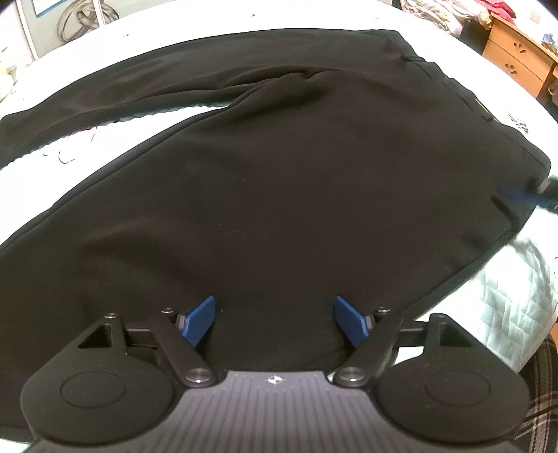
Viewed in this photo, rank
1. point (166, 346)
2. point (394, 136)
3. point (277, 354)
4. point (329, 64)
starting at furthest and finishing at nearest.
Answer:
point (329, 64), point (394, 136), point (277, 354), point (166, 346)

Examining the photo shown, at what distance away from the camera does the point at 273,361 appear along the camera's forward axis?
0.469 ft

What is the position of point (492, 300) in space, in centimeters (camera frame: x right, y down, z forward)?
(17.9, 5.3, 15.2)

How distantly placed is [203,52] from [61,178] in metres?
0.313

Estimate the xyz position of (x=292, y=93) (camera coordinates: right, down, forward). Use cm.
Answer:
(2.0, -15.0, 24.4)

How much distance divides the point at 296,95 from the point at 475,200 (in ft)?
0.687

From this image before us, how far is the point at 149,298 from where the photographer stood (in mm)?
162

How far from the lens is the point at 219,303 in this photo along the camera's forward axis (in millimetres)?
161

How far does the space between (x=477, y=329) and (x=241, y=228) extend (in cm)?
19.7

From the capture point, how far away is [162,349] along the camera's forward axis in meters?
0.075

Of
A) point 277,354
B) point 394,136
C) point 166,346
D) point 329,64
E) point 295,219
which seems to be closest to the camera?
point 166,346

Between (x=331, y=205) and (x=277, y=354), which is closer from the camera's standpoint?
(x=277, y=354)

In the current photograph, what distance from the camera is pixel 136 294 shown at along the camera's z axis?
0.162 meters

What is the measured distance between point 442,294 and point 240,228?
153mm

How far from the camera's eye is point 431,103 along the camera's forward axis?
10.40 inches

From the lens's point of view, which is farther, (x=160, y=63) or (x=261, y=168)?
(x=160, y=63)

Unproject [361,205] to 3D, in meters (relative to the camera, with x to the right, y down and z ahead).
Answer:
(0.068, -0.024, 0.192)

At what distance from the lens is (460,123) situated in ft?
0.808

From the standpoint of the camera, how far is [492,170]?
0.211 metres

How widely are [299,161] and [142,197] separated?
0.449ft

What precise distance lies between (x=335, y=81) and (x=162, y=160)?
21.1cm

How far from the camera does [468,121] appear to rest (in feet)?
0.820

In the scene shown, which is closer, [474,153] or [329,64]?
[474,153]
